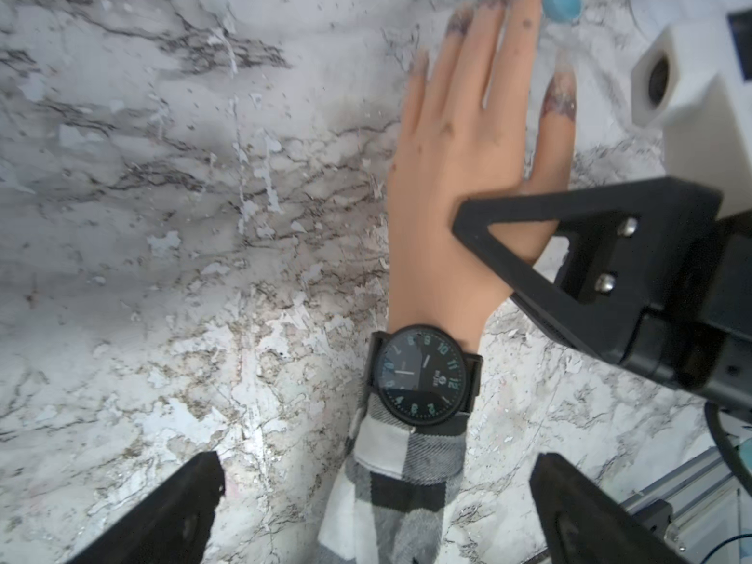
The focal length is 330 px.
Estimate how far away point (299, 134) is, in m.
0.207
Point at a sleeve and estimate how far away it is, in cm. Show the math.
Location: (400, 474)
Opposite edges: (337, 473), (453, 506)
Size in pixels = √((453 - 337)² + (506 - 473)²) = 121 px
Physical size ≈ 5.7 cm
Depth = focal length · physical size / size in pixels = 330 · 5.7 / 121 = 15.5 cm
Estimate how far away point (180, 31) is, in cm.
18.0
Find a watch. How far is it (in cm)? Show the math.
Location: (423, 375)
Opposite edges: (366, 371), (479, 380)
Size in pixels = √((479 - 366)² + (380 - 371)²) = 113 px
Physical size ≈ 5.1 cm
Depth = focal length · physical size / size in pixels = 330 · 5.1 / 113 = 14.9 cm
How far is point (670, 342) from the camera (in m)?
0.098
